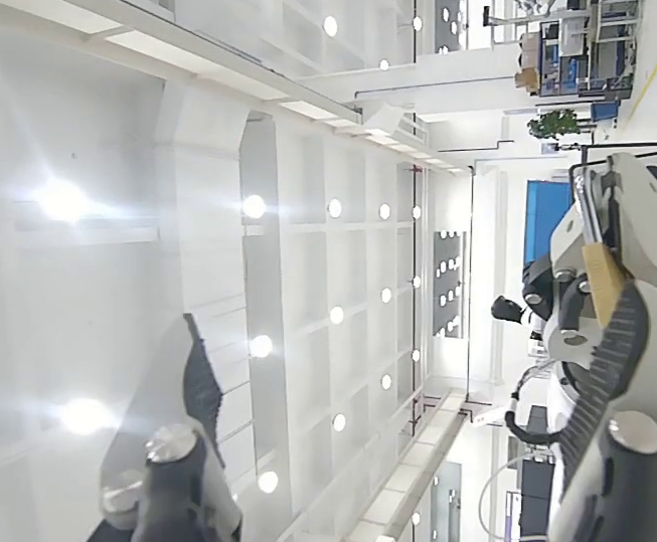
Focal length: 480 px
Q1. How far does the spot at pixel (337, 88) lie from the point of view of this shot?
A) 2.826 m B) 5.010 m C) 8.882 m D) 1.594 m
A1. B

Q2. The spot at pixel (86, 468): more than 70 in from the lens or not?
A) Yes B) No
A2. A

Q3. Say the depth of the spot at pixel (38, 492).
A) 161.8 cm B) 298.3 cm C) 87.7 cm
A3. B

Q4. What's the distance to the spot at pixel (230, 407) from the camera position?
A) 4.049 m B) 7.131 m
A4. A

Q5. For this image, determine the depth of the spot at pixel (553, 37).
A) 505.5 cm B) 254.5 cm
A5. A

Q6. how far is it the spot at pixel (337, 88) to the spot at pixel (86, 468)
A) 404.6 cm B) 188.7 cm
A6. A

